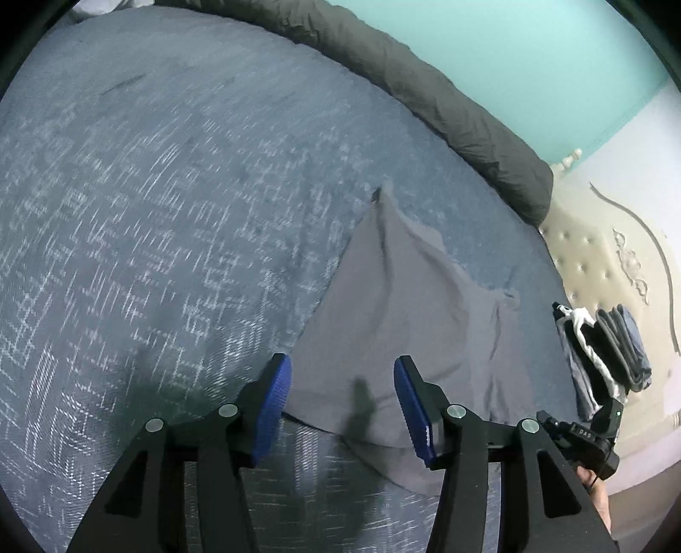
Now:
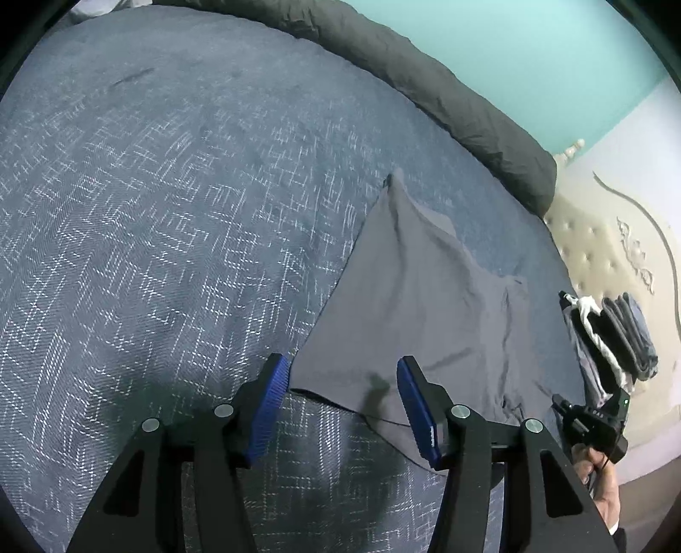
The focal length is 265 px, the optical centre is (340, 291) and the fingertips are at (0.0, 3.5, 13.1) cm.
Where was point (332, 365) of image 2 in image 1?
[312, 387]
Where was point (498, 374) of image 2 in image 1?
[484, 390]
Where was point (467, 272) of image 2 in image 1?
[456, 286]
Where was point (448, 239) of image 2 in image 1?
[437, 254]
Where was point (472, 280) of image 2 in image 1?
[461, 295]
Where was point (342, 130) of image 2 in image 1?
[334, 140]
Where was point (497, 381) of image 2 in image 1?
[483, 397]
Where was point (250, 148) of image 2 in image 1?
[237, 161]
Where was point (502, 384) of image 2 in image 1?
[488, 400]
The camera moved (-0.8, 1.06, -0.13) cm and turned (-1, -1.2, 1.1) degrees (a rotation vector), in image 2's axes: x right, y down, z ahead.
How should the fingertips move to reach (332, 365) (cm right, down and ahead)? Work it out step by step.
Match in image 1: (312, 387)
Lens distortion: too large to triangulate
Estimated depth: about 14.6 cm
Right of the camera = (x - centre x) * depth / focal length = (332 - 340) * 14.6 / 265 = -0.4 cm
Down from the camera = (y - centre y) * depth / focal length = (365 - 291) * 14.6 / 265 = 4.1 cm
Offset = (right, down, depth) - fingertips = (-0.4, 4.1, 14.6) - (0.0, 3.5, 13.1) = (-0.4, 0.6, 1.5) cm
If I closed now, would that point be between the fingertips? maybe
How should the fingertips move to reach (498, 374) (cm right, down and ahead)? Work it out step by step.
Match in image 1: (484, 390)
Lens distortion: too large to triangulate
Estimated depth: about 22.8 cm
Right of the camera: about 16.3 cm
Down from the camera: about 8.6 cm
Offset = (right, down, depth) - fingertips = (16.3, 8.6, 22.8) - (0.0, 3.5, 13.1) = (16.3, 5.1, 9.7) cm
If I closed now, would that point be between the fingertips? no
